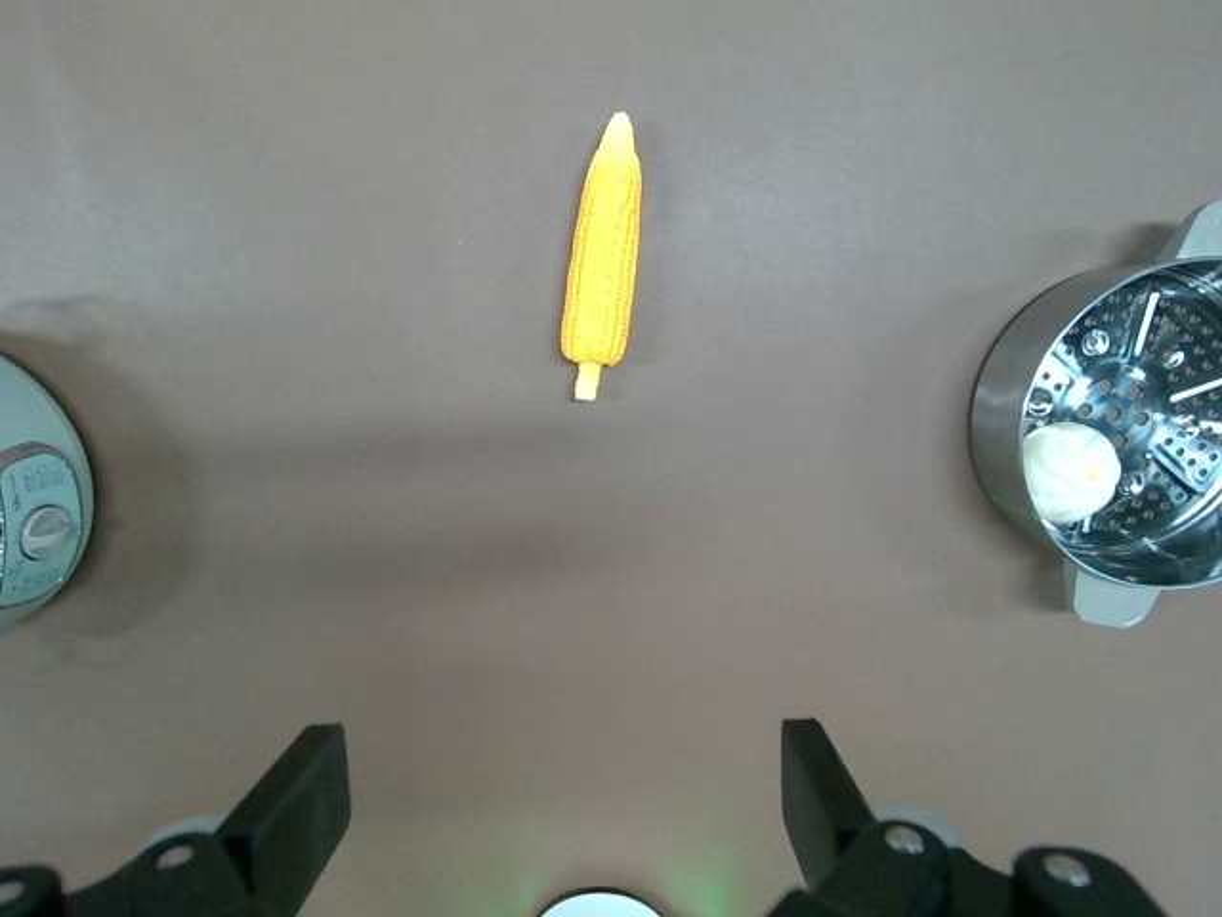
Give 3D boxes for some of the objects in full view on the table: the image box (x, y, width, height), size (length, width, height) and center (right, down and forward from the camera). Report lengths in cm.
1. yellow toy corn: [561, 113, 81, 288], [20.4, 4.8, 4.1], [-0.5, -14.8, 55.4] cm

